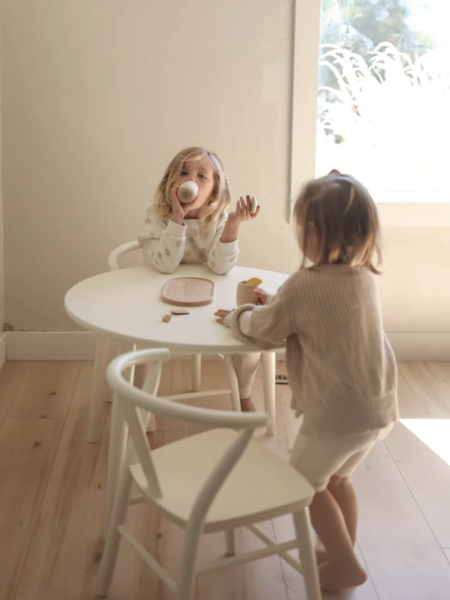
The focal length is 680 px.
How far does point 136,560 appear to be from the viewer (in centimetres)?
170

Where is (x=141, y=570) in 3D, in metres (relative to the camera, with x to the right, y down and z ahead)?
(-0.21, 0.66, 1.67)

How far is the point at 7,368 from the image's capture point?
114 inches

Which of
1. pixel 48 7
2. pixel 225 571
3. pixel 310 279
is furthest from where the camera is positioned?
pixel 48 7

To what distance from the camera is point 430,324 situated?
3.12m

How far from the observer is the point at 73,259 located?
2.91 metres

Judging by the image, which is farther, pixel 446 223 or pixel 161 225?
pixel 446 223

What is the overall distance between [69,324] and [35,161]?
0.71 m

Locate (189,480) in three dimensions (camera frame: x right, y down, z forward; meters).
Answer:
(-0.07, 0.36, 1.35)

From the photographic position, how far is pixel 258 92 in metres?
2.77

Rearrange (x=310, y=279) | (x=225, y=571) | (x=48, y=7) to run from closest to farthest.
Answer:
(x=310, y=279) < (x=225, y=571) < (x=48, y=7)

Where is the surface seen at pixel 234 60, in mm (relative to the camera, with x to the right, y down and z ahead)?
(37, -964, 2730)

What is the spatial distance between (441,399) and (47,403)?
1553 millimetres

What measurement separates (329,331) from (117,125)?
1.72 meters

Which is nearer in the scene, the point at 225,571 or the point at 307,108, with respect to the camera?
the point at 225,571

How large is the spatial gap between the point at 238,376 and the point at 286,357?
0.91 m

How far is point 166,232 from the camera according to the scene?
2.08 meters

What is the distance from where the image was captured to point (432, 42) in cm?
292

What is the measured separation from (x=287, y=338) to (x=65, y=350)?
1754 millimetres

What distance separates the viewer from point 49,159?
2803 mm

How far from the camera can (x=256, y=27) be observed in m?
2.71

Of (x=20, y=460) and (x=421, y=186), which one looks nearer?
(x=20, y=460)

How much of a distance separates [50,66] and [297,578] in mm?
2113
